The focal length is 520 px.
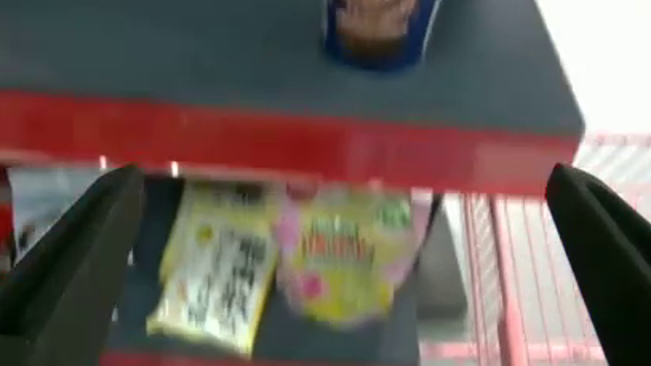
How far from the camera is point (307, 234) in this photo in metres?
0.575

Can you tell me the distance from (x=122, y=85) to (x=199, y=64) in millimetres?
46

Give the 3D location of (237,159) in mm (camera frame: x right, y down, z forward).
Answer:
(-51, -14, 301)

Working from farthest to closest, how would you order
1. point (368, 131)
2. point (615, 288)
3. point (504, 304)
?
1. point (504, 304)
2. point (368, 131)
3. point (615, 288)

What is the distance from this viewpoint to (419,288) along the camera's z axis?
3.972 ft

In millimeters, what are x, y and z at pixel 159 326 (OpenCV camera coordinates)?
(-203, 176, 620)

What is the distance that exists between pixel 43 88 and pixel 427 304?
3.405 ft

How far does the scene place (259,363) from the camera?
0.621 metres

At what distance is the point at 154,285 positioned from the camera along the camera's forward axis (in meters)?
0.661

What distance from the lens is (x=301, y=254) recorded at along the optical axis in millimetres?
592

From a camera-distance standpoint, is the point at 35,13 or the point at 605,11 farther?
the point at 605,11

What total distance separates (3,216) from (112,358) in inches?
9.31

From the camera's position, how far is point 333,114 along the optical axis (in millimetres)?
294

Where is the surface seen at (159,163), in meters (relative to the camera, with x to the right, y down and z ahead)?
(-0.097, -0.011, 0.300)

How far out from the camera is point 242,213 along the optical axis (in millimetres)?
714

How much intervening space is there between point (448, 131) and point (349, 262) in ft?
1.020

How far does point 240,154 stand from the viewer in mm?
299

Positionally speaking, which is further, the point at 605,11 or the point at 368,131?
the point at 605,11

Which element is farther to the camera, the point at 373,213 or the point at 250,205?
the point at 250,205

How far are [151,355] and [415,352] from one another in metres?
0.322

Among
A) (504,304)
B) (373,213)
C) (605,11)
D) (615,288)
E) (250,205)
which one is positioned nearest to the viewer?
(615,288)

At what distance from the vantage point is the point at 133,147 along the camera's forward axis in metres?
0.296

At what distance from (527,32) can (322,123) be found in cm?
17.0
